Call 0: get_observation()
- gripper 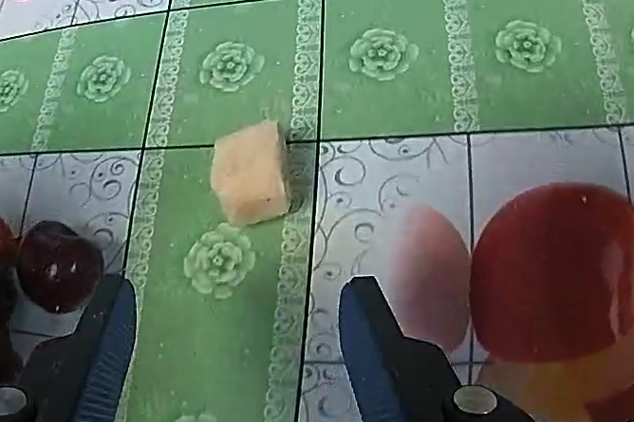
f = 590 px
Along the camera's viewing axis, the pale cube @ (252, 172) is 0.159 meters out.
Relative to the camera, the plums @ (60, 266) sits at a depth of 0.167 meters.
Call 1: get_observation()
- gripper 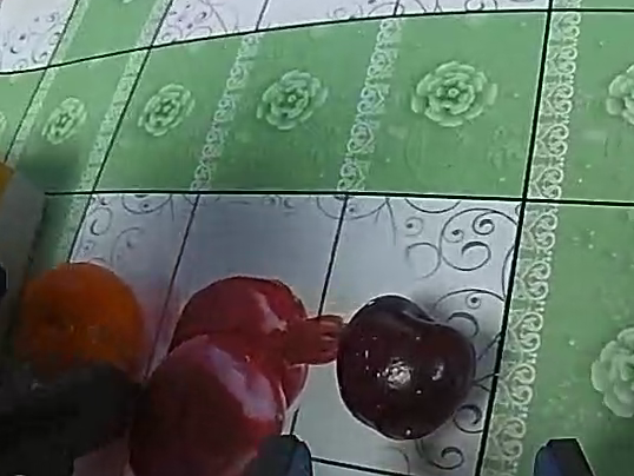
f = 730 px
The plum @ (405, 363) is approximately 0.028 meters in width.
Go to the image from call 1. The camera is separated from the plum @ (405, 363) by 0.143 meters.
